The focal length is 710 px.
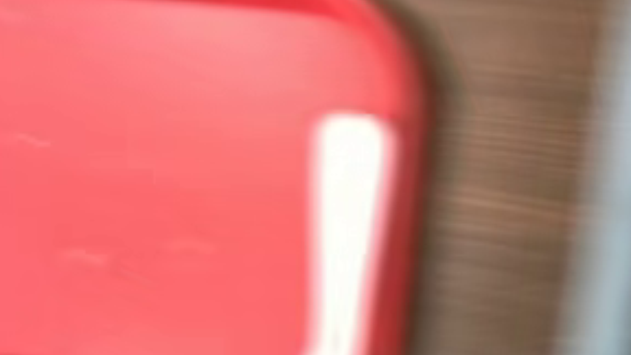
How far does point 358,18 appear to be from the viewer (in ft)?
0.954

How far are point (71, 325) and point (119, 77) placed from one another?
130 mm

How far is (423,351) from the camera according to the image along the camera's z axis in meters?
0.298

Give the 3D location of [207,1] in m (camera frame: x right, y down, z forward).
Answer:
(-0.045, -0.076, 0.325)

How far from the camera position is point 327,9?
0.977 feet

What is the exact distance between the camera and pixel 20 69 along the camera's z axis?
1.239ft

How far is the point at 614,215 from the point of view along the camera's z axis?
6.47 inches

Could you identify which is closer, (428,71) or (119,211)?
(428,71)

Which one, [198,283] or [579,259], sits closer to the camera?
[579,259]

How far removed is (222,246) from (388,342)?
9.0cm

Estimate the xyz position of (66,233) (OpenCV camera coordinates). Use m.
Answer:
(-0.121, 0.029, 0.377)

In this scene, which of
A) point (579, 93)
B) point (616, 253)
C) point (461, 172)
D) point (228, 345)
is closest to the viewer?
point (616, 253)

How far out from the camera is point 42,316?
1.281 ft

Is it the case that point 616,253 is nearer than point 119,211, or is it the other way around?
point 616,253

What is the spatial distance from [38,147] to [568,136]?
0.259m

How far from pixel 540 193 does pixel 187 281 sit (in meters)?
0.172

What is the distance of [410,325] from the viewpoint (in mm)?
299

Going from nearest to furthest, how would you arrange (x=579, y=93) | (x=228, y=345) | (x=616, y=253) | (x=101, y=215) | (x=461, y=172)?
(x=616, y=253) → (x=579, y=93) → (x=461, y=172) → (x=228, y=345) → (x=101, y=215)

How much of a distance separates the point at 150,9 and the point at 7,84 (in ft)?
0.307

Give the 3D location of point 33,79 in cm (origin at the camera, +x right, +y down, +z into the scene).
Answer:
(-13.4, -4.7, 37.5)

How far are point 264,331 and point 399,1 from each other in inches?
6.24

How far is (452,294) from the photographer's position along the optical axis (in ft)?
0.948

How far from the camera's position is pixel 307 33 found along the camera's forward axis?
0.304m
